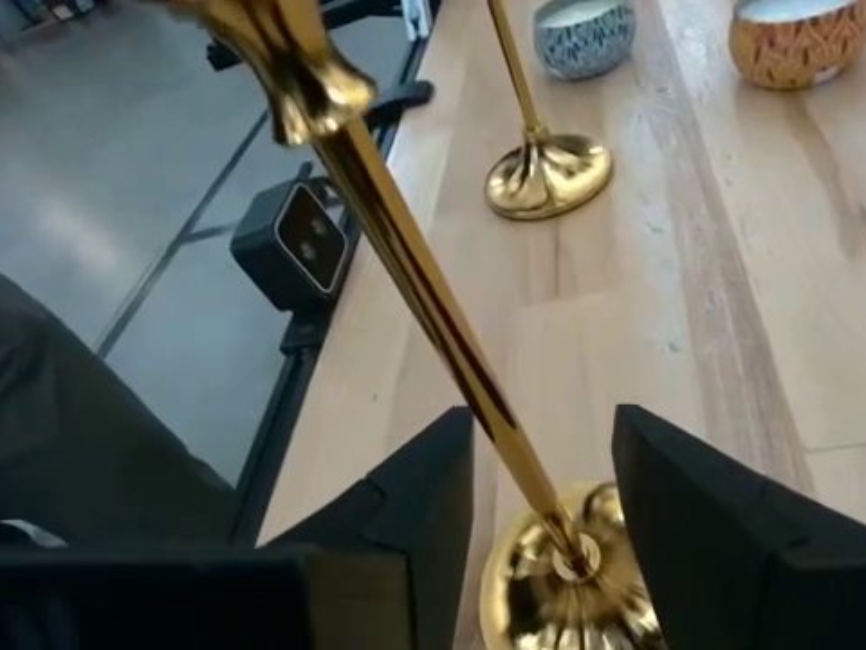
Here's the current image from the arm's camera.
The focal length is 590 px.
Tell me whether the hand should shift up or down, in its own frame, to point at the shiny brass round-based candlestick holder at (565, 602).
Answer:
down
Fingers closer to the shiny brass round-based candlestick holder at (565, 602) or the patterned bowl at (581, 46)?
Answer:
the shiny brass round-based candlestick holder
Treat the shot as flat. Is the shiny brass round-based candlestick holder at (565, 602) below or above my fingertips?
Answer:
below
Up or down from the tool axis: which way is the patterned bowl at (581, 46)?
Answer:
up
